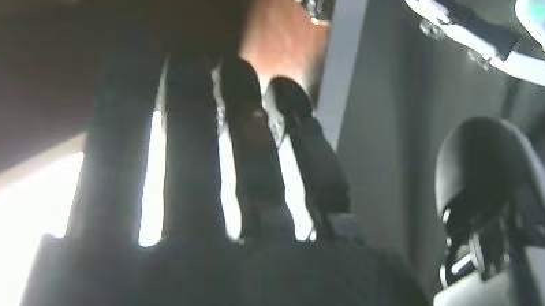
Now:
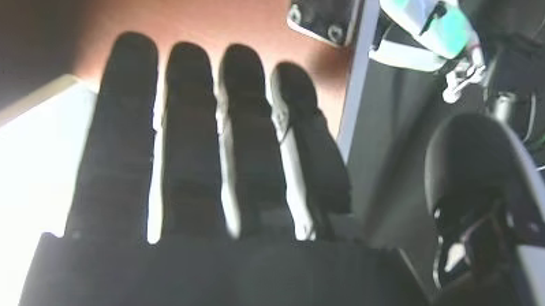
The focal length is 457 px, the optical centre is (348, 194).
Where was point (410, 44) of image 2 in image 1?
[538, 57]
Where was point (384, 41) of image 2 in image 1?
[513, 52]
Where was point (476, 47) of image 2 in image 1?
out of view
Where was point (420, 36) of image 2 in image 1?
out of view
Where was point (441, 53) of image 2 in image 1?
out of view
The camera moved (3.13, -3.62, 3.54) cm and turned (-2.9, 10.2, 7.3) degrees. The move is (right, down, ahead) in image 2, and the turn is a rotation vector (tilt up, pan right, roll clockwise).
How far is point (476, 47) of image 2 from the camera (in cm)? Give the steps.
In image 1: out of view, so can't triangulate
Estimated depth ≈ 47.9 cm
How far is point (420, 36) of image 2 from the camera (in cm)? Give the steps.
In image 1: out of view, so can't triangulate
Estimated depth ≈ 43.3 cm
